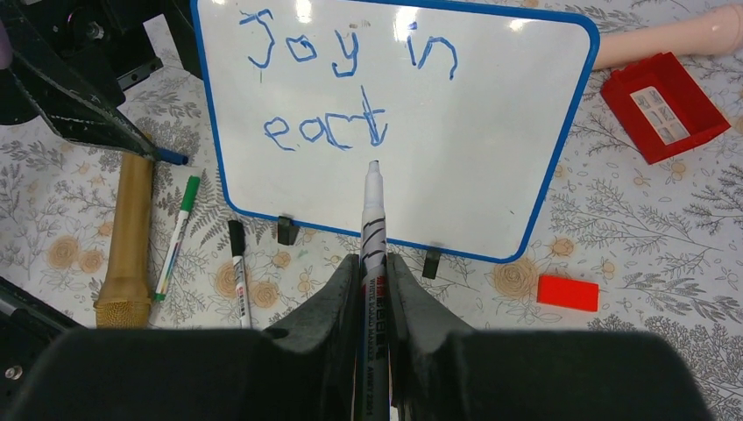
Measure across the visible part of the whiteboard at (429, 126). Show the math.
Physical size ~ 30.3 cm
Edge pixels: (208, 104), (563, 140)
Apparent size = sqrt((563 - 208)**2 + (140 - 104)**2) = 357 px
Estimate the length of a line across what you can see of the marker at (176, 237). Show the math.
Physical size ~ 14.2 cm
Edge pixels: (158, 301), (195, 176)
Apparent size = sqrt((195 - 158)**2 + (301 - 176)**2) = 130 px
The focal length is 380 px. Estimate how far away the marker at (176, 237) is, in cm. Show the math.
Depth = focal length * physical size / apparent size = 380 * 14.2 / 130 = 41.5 cm
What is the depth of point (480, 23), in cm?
25.6
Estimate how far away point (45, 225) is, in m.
0.451
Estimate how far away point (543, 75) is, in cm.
26.2
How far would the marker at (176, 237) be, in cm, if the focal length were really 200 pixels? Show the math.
Depth = focal length * physical size / apparent size = 200 * 14.2 / 130 = 21.8 cm
